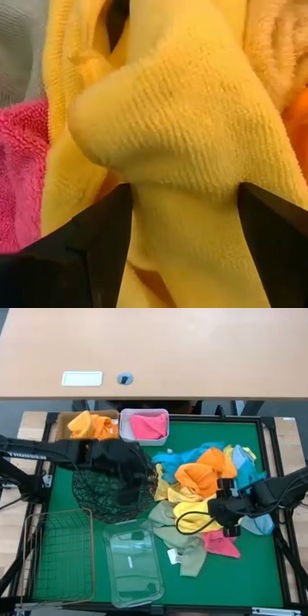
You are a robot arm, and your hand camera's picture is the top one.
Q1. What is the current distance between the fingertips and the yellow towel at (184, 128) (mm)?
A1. 31 mm

